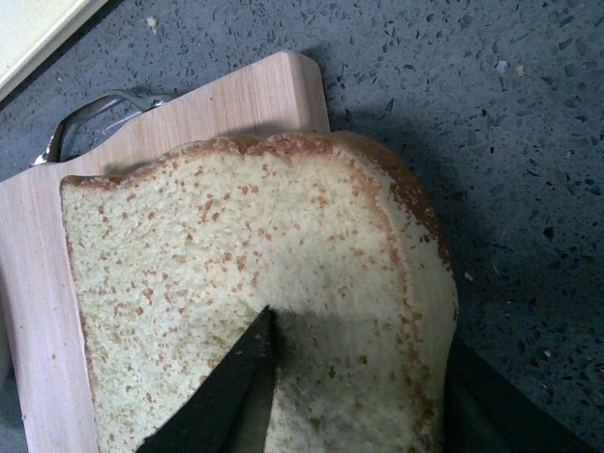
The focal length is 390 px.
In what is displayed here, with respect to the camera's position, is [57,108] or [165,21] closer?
[165,21]

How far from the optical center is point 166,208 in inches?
4.53

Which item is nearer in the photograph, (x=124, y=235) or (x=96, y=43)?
(x=124, y=235)

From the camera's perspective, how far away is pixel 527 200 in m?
0.099

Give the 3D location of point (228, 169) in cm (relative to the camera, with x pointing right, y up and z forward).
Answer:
(-1.9, 1.5, 9.9)

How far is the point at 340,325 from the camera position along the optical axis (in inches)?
3.27

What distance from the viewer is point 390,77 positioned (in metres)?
0.114

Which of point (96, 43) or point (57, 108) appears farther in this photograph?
point (57, 108)

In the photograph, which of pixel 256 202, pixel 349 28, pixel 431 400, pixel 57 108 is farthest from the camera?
pixel 57 108

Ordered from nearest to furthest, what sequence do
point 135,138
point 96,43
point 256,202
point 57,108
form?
point 256,202 → point 135,138 → point 96,43 → point 57,108

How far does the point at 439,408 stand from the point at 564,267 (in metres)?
0.051

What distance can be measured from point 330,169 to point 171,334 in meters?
0.075

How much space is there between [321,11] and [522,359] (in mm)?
120

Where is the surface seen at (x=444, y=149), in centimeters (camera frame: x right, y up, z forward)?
(4.0, 2.2, 10.8)

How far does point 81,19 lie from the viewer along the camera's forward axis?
17.2cm

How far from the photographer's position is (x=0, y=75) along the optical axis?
0.724 ft

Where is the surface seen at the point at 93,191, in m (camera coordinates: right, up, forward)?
(-0.076, 0.013, 0.139)

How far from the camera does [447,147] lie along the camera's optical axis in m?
0.108

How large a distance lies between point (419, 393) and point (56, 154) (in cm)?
21.1

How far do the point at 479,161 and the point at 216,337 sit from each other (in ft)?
0.286

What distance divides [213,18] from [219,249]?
0.095 metres

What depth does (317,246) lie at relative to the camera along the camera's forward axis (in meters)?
0.087

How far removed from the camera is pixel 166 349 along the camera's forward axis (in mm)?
120
